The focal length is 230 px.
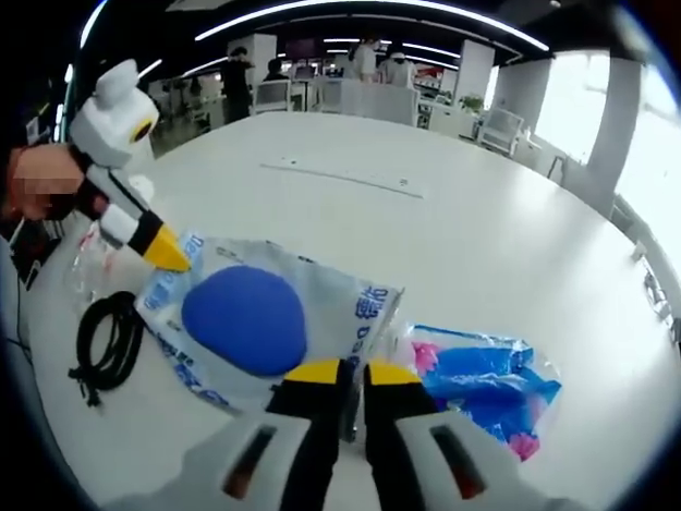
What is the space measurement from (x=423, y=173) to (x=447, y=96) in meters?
5.340

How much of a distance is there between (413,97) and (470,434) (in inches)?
59.11

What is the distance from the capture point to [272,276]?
0.176 metres

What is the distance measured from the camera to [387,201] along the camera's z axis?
1.007ft

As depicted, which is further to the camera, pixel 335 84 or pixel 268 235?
pixel 335 84

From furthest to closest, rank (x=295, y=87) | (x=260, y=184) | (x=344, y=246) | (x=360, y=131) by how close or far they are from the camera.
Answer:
(x=295, y=87)
(x=360, y=131)
(x=260, y=184)
(x=344, y=246)

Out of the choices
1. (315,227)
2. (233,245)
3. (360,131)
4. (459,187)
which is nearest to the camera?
(233,245)

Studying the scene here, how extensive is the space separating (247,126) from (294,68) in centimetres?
304.5

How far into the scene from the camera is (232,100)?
259.2cm

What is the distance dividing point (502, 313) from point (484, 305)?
2.3 cm

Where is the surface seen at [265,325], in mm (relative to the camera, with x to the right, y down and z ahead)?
(-52, 48, 147)

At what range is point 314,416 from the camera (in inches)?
2.40

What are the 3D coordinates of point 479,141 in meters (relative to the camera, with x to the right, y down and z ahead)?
(1.612, -1.355, 2.069)

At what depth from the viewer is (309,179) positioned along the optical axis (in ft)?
1.129

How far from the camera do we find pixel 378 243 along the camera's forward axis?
0.790 ft

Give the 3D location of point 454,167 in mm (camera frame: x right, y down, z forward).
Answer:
(259, -204, 449)

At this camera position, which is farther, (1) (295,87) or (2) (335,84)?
(1) (295,87)

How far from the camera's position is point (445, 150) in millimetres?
543

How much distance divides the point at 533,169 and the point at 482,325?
3.140 metres

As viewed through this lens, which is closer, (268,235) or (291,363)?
(291,363)

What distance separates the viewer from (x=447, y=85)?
3.695 metres

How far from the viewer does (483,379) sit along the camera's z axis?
0.104 metres
